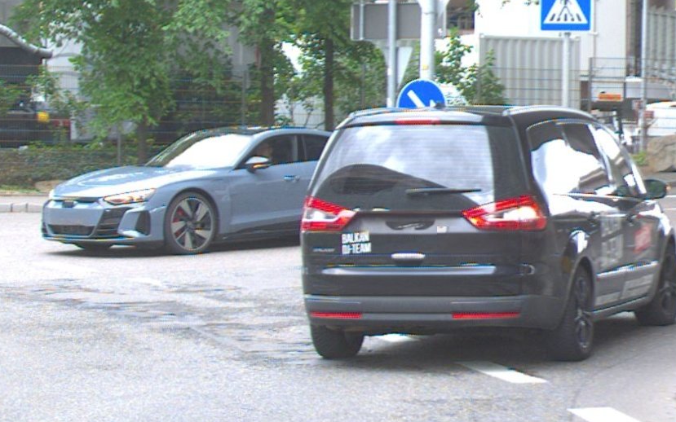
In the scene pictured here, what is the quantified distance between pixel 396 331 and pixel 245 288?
27.1 ft

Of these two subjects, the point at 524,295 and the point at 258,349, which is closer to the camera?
the point at 524,295

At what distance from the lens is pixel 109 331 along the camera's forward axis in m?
21.7

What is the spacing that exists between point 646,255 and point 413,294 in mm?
2434

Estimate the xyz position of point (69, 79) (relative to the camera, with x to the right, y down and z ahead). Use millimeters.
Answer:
(-5173, -2530, 54297)

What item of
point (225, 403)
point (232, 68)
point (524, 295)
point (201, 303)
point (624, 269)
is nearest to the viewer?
point (225, 403)

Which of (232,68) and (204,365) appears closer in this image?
(204,365)

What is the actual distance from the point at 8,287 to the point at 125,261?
364cm

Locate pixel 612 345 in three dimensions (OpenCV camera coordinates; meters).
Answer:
(1.84, 0.90, 18.70)

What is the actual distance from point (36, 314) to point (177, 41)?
24.6 meters

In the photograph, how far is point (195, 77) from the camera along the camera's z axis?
173ft

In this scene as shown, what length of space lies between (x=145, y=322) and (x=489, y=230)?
5.50m

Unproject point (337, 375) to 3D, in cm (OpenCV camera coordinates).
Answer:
(-1, 106, 1818)

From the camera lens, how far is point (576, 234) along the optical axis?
17929 millimetres

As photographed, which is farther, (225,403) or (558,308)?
(558,308)

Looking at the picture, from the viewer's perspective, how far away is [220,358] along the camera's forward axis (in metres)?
19.3

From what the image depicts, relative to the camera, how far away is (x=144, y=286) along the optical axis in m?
26.5

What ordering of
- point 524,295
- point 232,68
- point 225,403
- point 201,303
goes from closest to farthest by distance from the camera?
point 225,403 < point 524,295 < point 201,303 < point 232,68

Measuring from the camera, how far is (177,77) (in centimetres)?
5177

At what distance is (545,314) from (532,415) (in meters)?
2.05

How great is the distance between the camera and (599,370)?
59.7 feet

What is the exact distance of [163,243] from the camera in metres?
30.9

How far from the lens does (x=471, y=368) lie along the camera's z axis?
60.7ft
